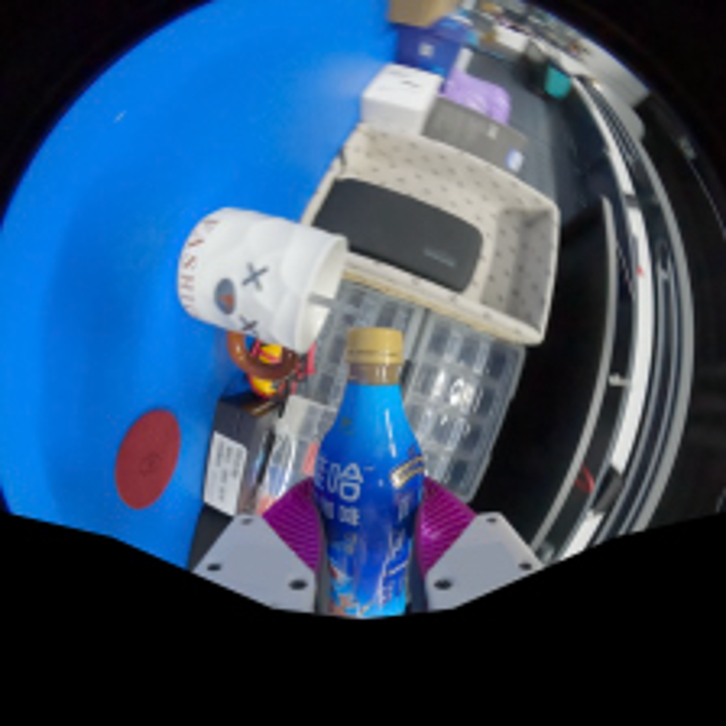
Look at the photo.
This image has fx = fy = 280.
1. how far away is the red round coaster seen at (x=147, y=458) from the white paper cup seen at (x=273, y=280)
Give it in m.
0.166
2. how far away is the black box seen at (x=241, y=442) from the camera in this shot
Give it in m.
0.274
